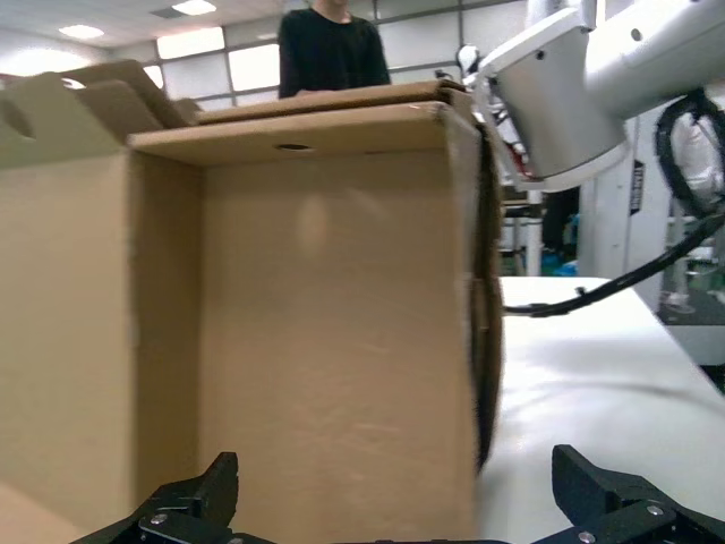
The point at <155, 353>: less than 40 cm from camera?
yes

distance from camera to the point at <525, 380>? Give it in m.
0.407

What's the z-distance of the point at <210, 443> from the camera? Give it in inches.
11.1

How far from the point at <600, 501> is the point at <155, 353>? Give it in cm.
23.1

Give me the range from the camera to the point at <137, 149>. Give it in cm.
23.4

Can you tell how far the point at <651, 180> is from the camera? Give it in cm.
129.8

